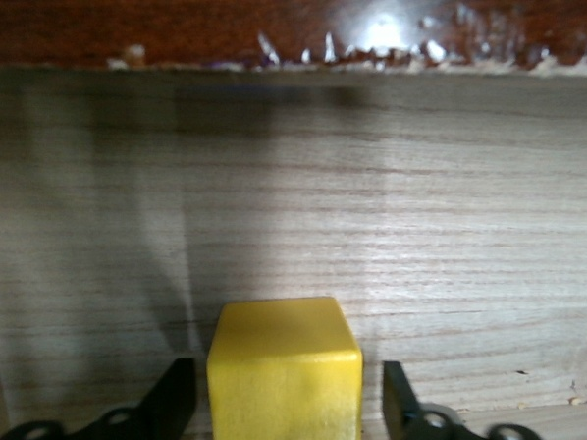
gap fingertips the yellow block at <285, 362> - 5 cm
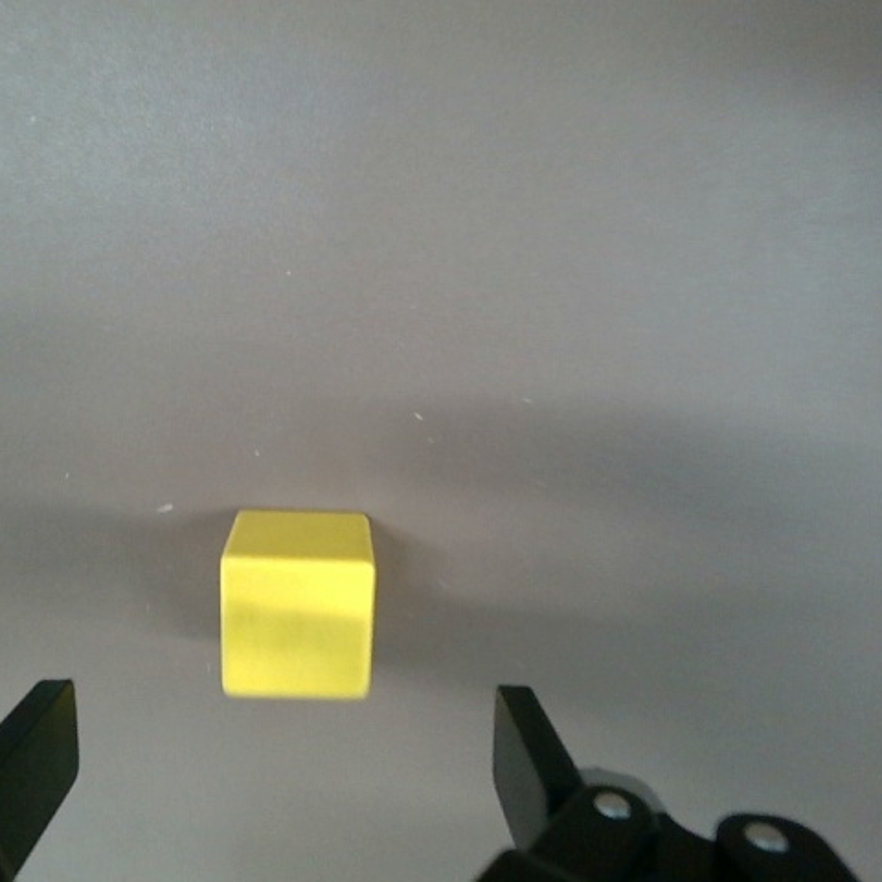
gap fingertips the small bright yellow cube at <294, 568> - 7 cm
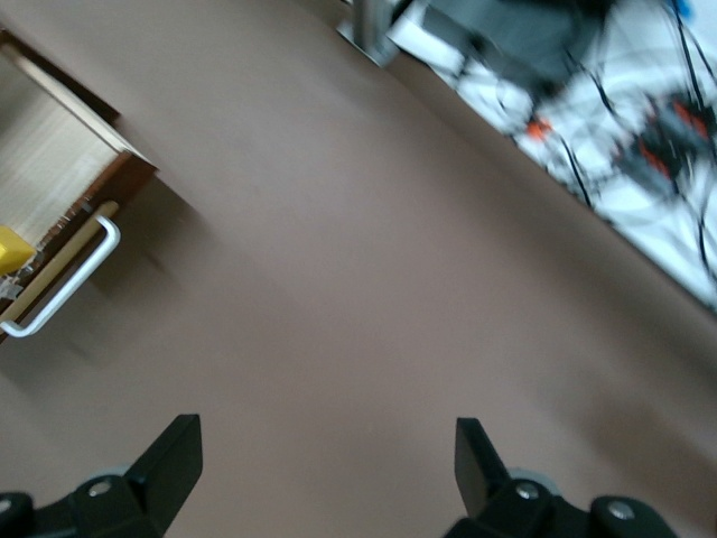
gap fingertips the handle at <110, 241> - 44 cm
